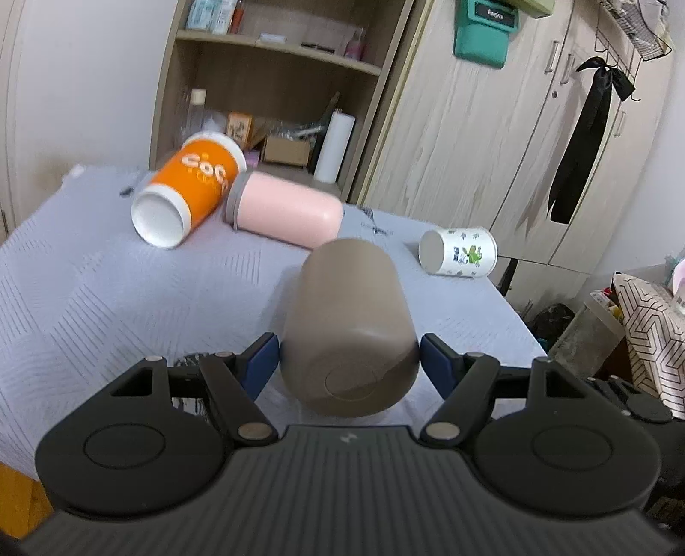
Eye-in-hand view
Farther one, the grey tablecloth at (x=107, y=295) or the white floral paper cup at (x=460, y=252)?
the white floral paper cup

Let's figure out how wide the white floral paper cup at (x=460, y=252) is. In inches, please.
2.4 inches

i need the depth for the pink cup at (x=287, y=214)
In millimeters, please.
321 millimeters

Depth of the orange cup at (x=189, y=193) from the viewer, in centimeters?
26.5 centimeters

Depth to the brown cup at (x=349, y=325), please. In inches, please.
5.0 inches

